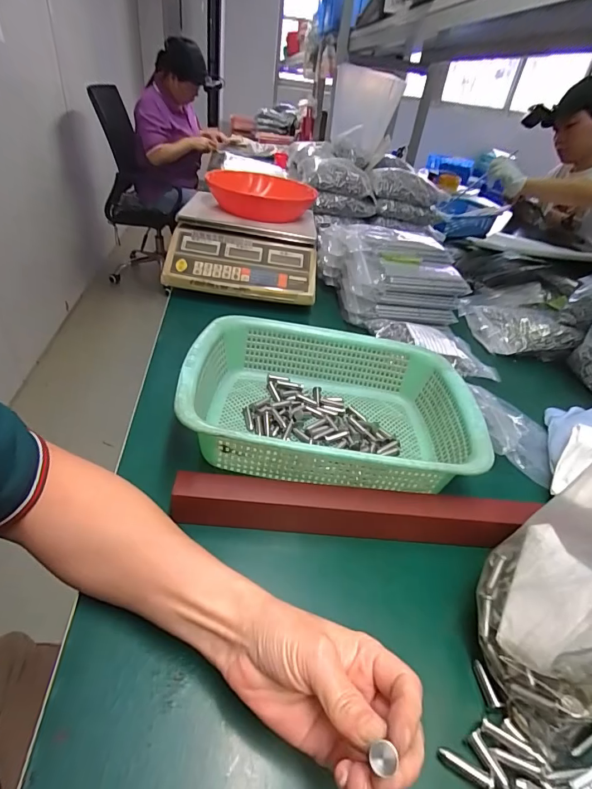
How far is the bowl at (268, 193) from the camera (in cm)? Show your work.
Endpoints: (205, 180), (316, 199)
Physical size ~ 22.2 cm
Size in the image = sqrt((316 - 205)**2 + (199 - 180)**2) = 113 px
Focal length ~ 400 px
Depth = focal length * physical size / size in the image = 400 * 22.2 / 113 = 78.6 cm
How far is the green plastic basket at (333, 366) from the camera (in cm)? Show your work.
Endpoints: (174, 393), (491, 440)
Physical size ~ 35.1 cm
Size in the image = sqrt((491 - 174)**2 + (440 - 393)**2) = 320 px
Depth = focal length * physical size / size in the image = 400 * 35.1 / 320 = 43.9 cm
